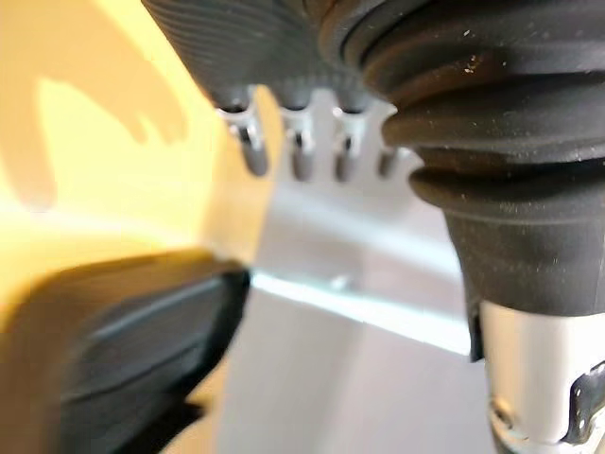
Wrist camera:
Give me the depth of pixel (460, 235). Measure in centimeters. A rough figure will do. Roughly 6 centimeters.
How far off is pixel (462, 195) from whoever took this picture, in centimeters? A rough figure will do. Roughly 6 centimeters.
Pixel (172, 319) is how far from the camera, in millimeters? Roughly 230 millimeters.
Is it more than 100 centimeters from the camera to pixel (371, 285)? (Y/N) N.
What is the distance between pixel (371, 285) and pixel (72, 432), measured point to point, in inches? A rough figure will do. Roughly 27 inches.
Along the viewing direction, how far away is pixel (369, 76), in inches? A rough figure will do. Roughly 3 inches.
